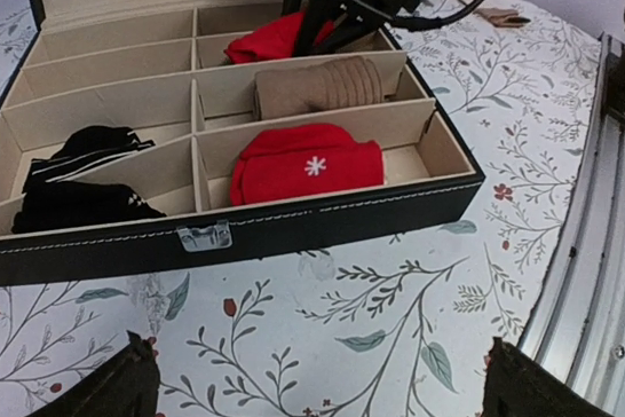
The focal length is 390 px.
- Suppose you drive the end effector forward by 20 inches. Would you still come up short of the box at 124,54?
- No
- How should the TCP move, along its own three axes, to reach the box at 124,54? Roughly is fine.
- Left by 0.16 meters, then up by 0.05 meters, then forward by 0.24 meters
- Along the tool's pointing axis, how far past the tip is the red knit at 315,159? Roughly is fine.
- Approx. 0.14 meters
